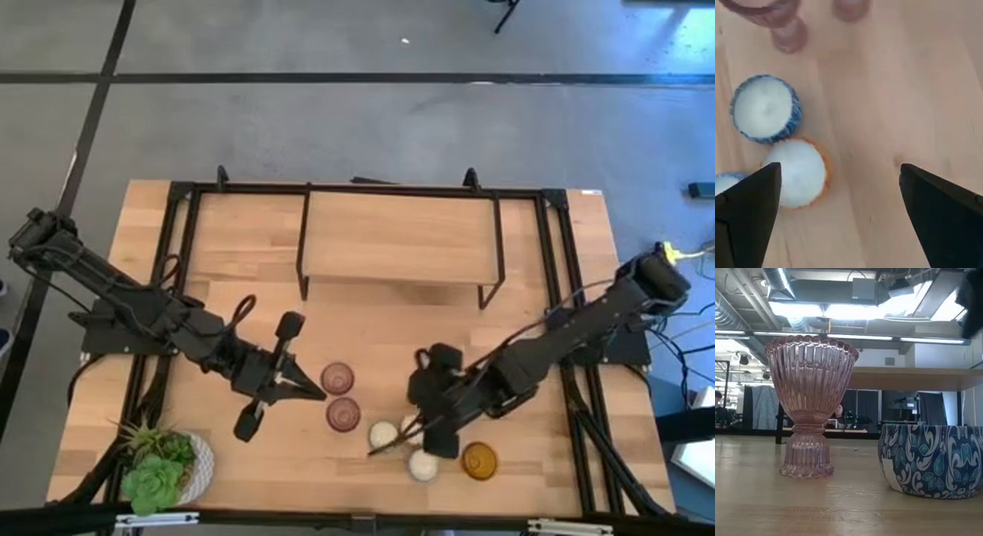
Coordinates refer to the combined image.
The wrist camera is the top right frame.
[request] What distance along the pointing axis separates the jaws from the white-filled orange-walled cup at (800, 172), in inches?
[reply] 3.1 inches.
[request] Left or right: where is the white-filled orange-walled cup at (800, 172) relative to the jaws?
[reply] Left.
